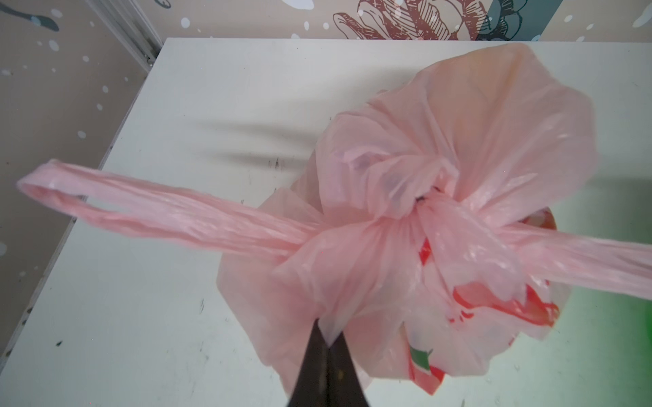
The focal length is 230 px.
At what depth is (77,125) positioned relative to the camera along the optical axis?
1.093 ft

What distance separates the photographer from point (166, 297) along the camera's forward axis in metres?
0.239

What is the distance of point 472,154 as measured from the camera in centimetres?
10.5

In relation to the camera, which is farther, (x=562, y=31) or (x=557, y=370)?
(x=562, y=31)

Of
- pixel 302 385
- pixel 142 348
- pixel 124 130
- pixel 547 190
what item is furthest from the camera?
pixel 124 130

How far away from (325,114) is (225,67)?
0.181 meters

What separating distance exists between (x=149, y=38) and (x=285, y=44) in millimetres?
246

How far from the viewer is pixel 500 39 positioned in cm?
35.0

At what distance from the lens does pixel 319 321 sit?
89mm

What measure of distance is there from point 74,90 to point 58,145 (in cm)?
7.8

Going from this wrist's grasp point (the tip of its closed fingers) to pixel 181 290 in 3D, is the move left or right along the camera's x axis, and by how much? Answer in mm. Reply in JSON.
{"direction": "left", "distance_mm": 150}

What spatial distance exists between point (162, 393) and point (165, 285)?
0.298 ft

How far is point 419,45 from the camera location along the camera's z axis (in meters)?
0.344

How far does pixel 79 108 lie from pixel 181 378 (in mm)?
380

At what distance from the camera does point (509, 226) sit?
0.100 m

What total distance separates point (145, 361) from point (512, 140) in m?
0.329

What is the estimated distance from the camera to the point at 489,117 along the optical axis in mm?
112

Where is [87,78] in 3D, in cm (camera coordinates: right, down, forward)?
(-35.2, -16.8, 33.9)

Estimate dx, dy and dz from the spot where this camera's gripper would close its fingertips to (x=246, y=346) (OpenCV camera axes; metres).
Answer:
(-0.075, 0.081, 0.123)

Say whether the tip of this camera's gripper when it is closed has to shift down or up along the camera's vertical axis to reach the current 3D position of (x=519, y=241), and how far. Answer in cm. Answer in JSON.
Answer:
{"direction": "up", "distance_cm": 3.3}

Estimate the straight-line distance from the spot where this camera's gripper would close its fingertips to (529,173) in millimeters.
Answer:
107

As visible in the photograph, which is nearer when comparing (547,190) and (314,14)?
(547,190)

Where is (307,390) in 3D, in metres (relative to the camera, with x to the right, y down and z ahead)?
(-0.005, 0.048, 0.061)

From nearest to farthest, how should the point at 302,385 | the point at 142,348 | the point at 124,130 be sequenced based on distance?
the point at 302,385, the point at 142,348, the point at 124,130

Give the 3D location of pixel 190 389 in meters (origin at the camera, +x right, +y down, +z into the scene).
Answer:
(-0.123, 0.163, 0.209)

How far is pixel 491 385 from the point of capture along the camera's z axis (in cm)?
19.5

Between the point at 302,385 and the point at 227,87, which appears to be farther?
the point at 227,87
